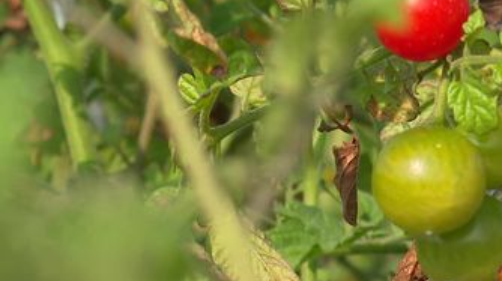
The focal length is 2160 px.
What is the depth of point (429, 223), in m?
0.718
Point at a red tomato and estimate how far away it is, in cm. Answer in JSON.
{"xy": [429, 18], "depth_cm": 71.8}
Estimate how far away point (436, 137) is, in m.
0.716
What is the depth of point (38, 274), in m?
0.394
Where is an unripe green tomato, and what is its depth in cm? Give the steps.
Pixel: (429, 179)
Edges: (373, 185), (484, 175)
Size in the image = √((484 − 373)² + (185 − 175)²) = 111 px
Real size ≈ 3.7 cm
Distance = focal length × real size ÷ size in the image = 2160 × 3.7 ÷ 111 = 72.0 cm
